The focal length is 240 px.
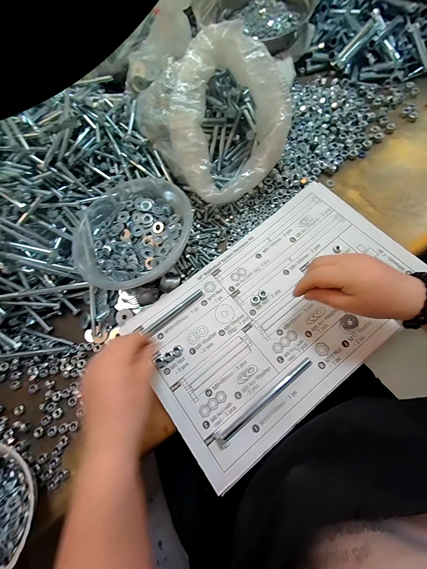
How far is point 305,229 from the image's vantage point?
38.0cm

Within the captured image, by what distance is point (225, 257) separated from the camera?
1.257 feet

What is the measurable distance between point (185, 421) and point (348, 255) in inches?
10.82

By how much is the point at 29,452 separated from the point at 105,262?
0.287 metres

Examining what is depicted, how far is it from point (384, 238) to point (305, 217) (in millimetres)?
115

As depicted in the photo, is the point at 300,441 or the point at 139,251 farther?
the point at 139,251

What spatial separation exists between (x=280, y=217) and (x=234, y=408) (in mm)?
296

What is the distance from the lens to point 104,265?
379 mm

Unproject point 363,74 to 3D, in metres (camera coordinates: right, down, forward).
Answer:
(0.337, -0.470, 0.536)

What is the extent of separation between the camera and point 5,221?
13.79 inches

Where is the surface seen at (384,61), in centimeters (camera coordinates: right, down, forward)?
(36.9, -48.4, 51.8)

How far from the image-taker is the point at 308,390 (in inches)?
11.98

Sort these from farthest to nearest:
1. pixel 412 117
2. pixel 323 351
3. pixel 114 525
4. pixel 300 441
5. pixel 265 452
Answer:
pixel 412 117, pixel 323 351, pixel 265 452, pixel 300 441, pixel 114 525

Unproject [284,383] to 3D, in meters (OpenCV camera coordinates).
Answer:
(0.093, 0.128, 0.310)

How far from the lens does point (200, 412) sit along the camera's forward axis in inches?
11.95

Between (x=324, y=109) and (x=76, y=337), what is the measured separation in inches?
25.51

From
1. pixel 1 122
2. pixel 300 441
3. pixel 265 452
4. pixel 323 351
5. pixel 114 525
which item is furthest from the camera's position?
pixel 1 122

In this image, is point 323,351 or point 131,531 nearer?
point 131,531

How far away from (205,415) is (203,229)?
29.2cm

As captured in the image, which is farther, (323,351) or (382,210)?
(382,210)

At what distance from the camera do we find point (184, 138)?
35.5 cm

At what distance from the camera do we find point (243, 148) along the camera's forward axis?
0.466m

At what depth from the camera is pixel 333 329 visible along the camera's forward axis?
326 mm
